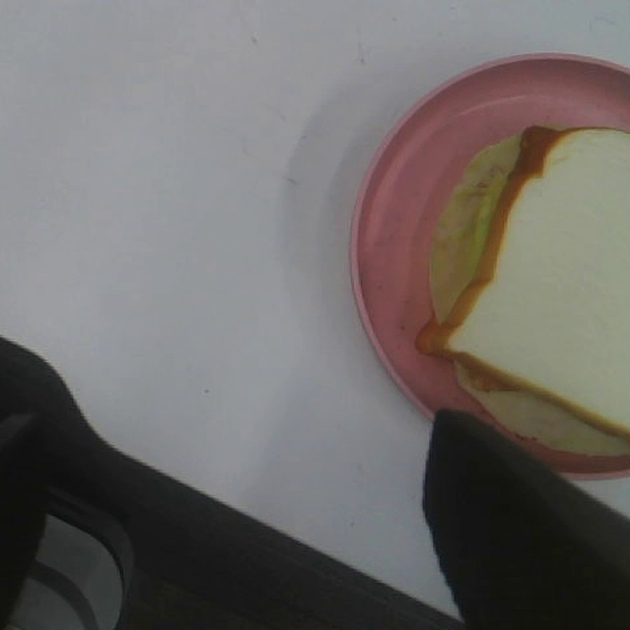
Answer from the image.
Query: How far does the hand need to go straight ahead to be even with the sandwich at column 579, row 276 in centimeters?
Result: Approximately 16.8 cm.
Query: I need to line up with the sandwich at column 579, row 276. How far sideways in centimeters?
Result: Maybe 15.3 cm right.
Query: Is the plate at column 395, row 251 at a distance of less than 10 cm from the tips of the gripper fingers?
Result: No
